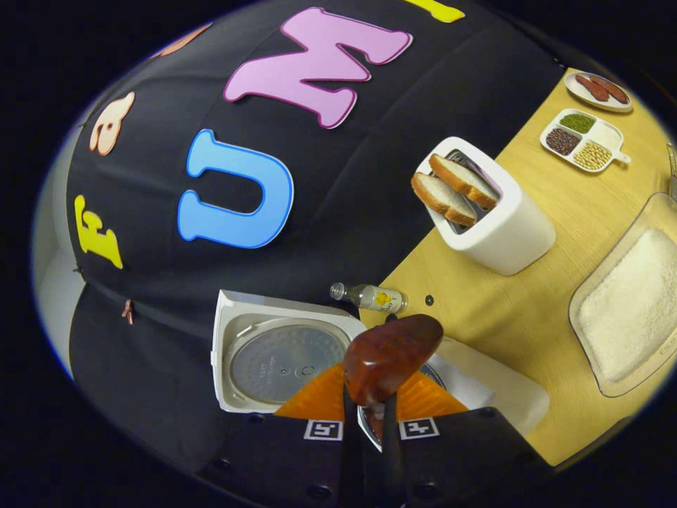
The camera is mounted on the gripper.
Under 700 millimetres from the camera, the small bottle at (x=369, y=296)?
yes
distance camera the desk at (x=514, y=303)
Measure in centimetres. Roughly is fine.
around 28 centimetres
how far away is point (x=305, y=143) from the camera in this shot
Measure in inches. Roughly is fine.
around 17 inches
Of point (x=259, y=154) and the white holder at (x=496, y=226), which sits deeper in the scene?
point (x=259, y=154)
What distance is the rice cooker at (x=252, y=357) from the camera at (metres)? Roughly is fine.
around 0.26 metres
